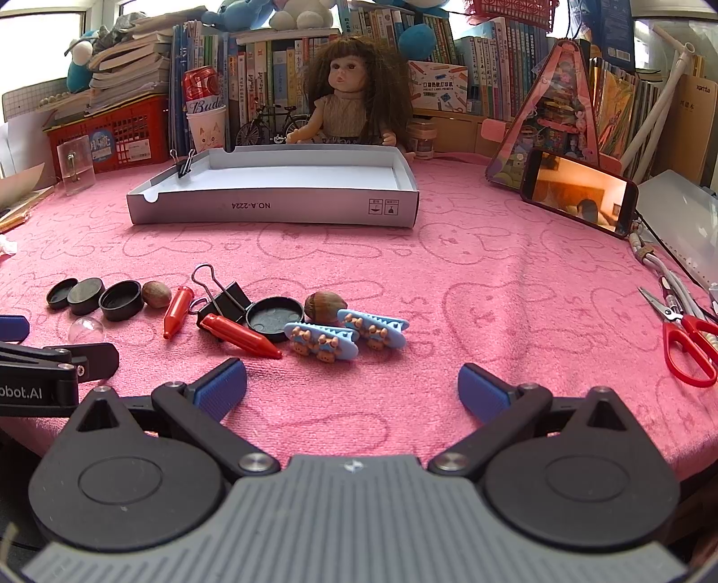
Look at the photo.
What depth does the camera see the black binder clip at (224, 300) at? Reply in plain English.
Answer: The photo places the black binder clip at (224, 300) at a depth of 18.9 centimetres.
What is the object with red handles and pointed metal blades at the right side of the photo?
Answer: It is a pair of scissors.
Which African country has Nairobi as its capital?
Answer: Kenya
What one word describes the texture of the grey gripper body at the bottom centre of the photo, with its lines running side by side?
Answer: Ridged
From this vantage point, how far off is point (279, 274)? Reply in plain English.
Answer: Seen from the camera, point (279, 274) lies at a depth of 23.7 centimetres.
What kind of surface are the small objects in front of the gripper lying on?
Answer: They are lying on a soft pink cloth that covers the table.
